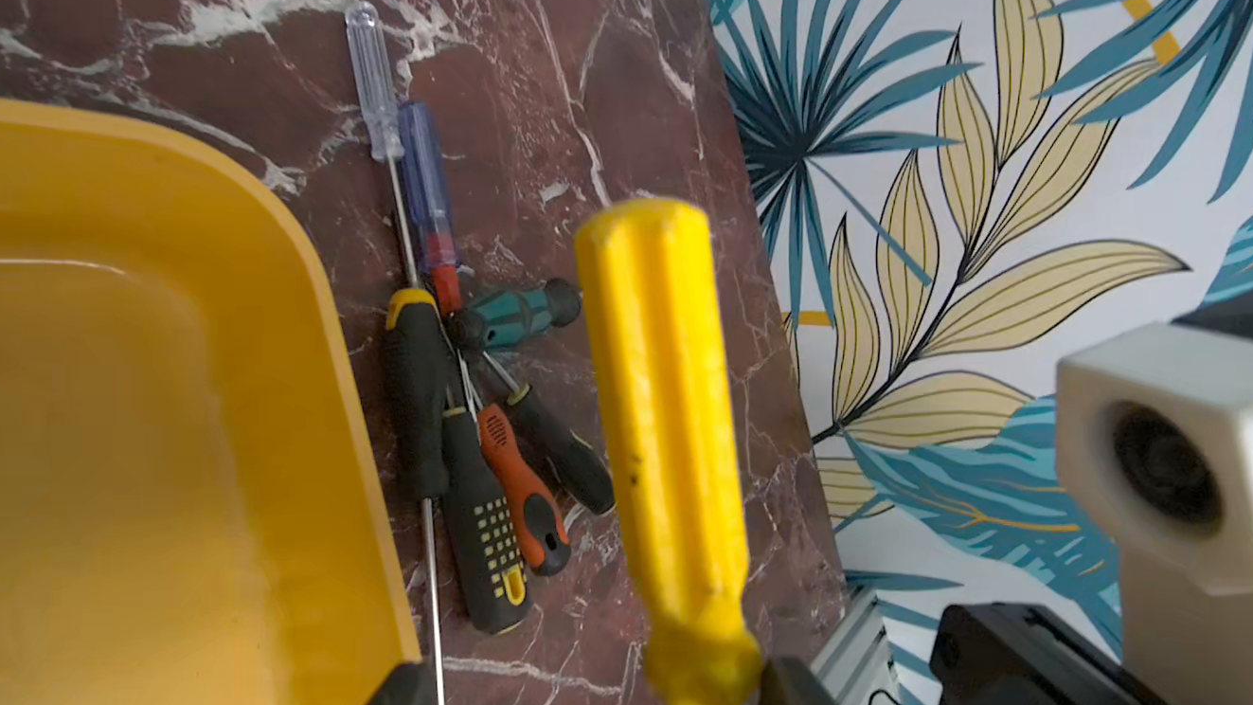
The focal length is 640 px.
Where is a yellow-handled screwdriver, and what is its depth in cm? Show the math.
Pixel: (644, 242)
Opposite edges: (626, 555), (746, 540)
Size in pixels = sqrt((746 - 626)**2 + (555 - 540)**2) = 121 px
Actual size ~ 1.6 cm
Distance = focal length * actual size / size in pixels = 640 * 1.6 / 121 = 8.5 cm
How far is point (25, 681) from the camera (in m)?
0.171
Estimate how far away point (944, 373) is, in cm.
66.1
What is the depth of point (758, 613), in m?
0.500
